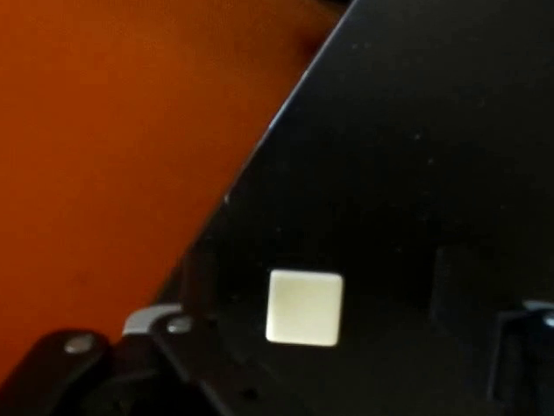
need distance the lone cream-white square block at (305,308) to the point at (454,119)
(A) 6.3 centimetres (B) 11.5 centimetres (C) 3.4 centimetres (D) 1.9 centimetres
A

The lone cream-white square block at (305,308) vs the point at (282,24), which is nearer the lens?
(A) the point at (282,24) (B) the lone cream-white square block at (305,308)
B

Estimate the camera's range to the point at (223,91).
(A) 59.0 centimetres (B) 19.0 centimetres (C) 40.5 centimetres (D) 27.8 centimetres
A

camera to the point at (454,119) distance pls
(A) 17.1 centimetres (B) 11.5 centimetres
A

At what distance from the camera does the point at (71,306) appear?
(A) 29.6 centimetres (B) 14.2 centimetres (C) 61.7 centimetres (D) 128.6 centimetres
C

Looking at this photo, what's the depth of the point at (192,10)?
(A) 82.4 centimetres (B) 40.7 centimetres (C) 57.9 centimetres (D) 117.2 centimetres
C

